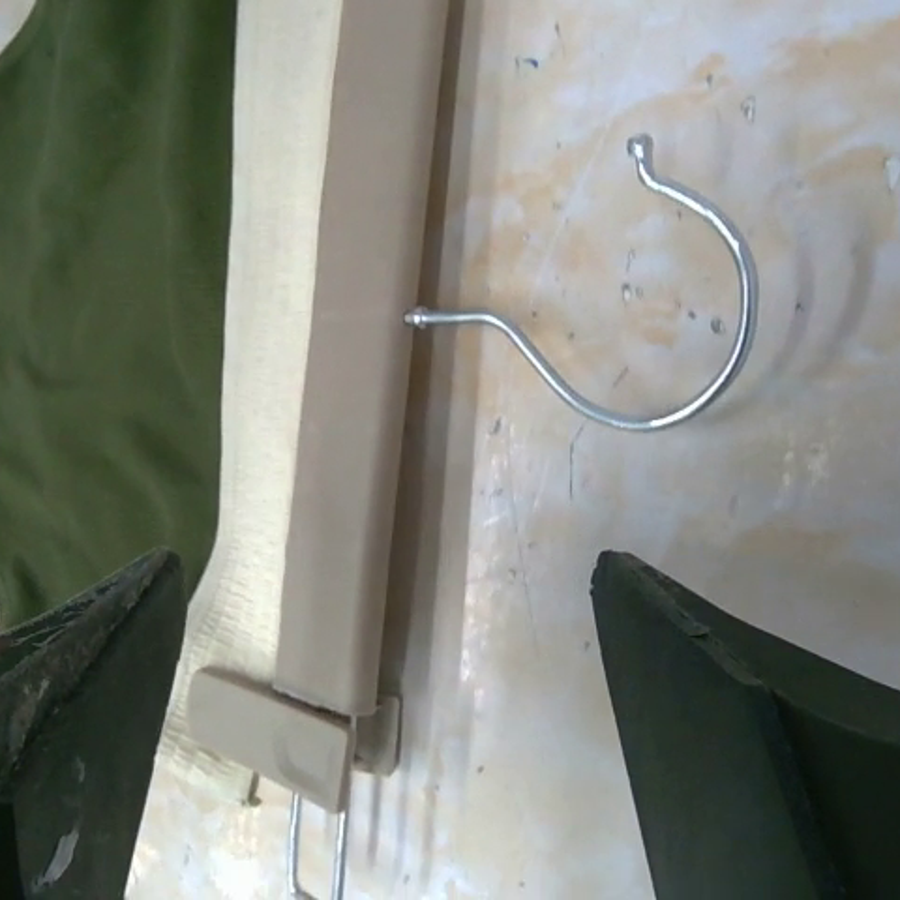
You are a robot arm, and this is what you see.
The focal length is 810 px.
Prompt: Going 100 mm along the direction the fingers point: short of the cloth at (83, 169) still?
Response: Yes.

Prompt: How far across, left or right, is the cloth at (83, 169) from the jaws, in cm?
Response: Close to 11.3 cm left.

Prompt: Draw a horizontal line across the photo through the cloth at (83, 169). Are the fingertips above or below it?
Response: The fingertips appear below the cloth at (83, 169) in the photo.

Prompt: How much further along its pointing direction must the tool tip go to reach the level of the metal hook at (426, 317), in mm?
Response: That'd be 72 mm.

